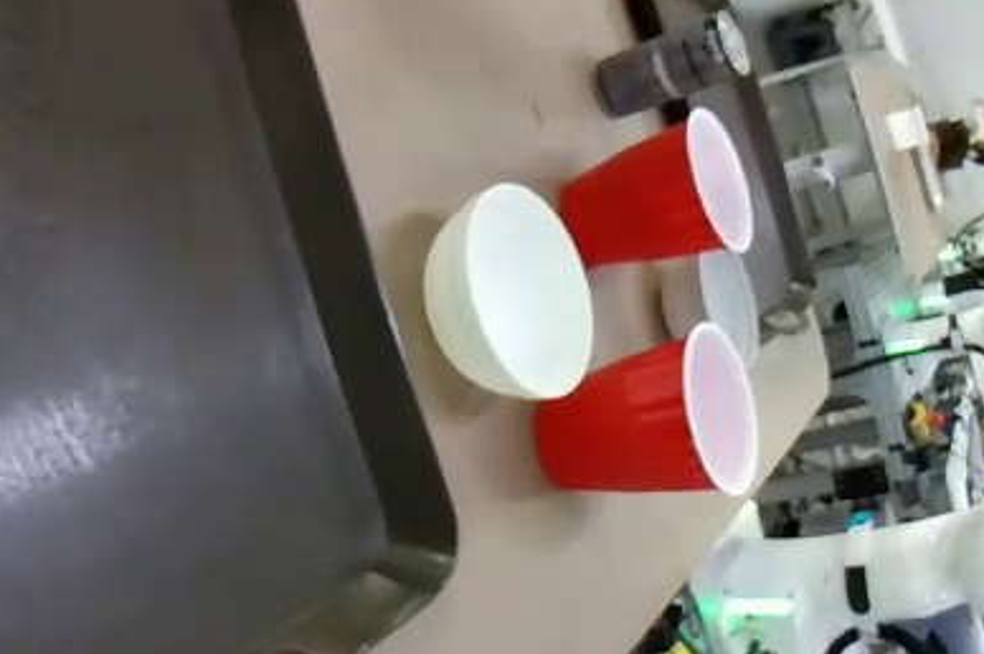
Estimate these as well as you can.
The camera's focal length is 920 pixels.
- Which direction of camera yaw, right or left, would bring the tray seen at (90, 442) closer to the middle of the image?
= left
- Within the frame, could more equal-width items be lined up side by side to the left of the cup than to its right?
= yes
